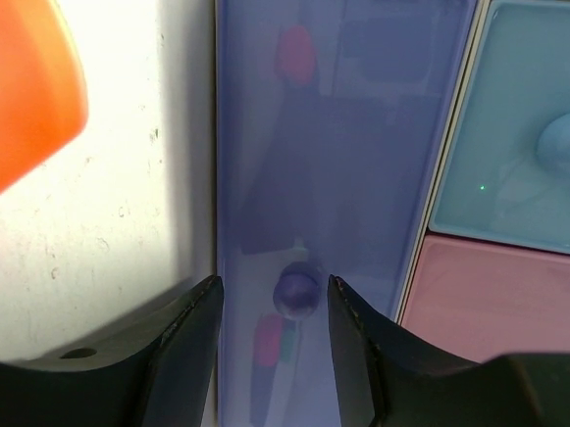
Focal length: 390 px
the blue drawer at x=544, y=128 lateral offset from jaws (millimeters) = right by 84
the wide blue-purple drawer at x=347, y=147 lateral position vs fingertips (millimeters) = right by 26
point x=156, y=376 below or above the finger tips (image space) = below
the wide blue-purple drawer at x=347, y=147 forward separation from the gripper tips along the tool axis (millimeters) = 25
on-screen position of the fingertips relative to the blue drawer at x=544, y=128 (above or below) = below
